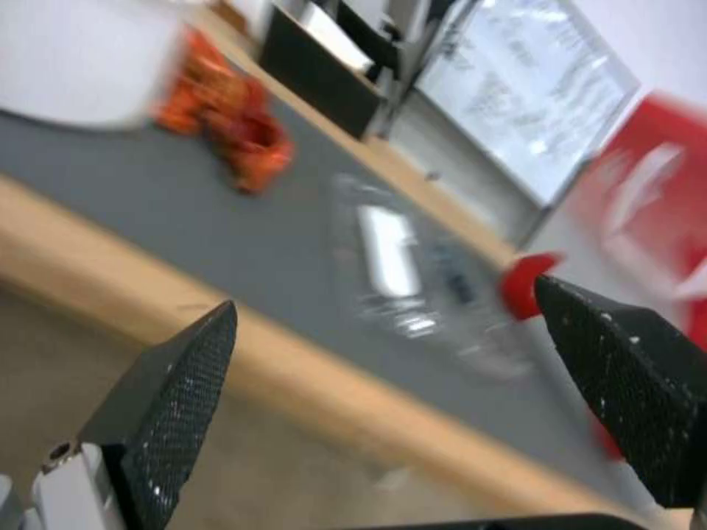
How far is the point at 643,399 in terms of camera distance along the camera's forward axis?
0.076 m

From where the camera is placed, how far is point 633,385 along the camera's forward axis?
7.8 cm

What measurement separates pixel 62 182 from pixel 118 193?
0.031 m

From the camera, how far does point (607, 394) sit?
0.087 metres

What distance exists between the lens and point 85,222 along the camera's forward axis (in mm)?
216

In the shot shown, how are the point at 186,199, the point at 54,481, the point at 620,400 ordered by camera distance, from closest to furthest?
the point at 54,481 → the point at 620,400 → the point at 186,199

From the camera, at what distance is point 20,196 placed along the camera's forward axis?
0.209 m

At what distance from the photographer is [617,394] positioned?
8.4 centimetres

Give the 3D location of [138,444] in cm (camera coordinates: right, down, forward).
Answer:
(-4.0, 2.4, 6.6)

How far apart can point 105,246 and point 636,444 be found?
0.250m

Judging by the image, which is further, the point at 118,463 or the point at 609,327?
the point at 609,327

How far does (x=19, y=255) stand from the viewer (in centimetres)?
19.2

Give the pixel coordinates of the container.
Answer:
(424, 294)

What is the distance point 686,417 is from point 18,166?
0.317 metres

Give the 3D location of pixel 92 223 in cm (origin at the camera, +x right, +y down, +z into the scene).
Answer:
(-16.0, -2.1, 21.9)

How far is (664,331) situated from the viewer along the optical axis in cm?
8.1

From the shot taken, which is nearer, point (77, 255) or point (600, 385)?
point (600, 385)
